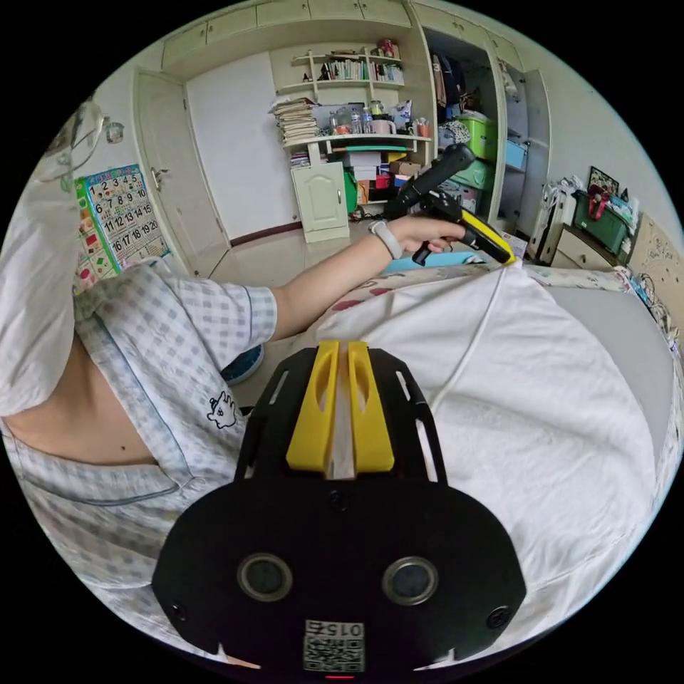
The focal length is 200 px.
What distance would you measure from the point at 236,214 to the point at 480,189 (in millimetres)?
2912

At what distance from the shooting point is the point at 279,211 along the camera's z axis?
2.075 metres

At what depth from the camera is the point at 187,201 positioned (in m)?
1.298

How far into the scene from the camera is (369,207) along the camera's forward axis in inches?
82.93

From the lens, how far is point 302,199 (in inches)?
60.11

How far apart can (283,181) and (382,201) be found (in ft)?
3.878

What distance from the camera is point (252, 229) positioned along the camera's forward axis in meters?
2.165

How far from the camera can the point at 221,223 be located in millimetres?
1977

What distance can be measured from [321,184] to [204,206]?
1.362 meters

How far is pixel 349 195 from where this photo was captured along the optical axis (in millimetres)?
1648

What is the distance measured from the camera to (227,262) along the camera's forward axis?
1912 mm

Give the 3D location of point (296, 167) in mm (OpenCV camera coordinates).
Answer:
(-412, -1582, 1329)

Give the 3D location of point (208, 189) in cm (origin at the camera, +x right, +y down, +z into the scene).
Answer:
(-156.7, -182.3, 159.6)

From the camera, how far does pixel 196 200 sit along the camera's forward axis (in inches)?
56.43

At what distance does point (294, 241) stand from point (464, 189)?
1991mm

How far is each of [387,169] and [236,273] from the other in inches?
75.55

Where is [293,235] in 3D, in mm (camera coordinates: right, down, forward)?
(-582, -1302, 2117)

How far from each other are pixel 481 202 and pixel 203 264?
10.353 ft
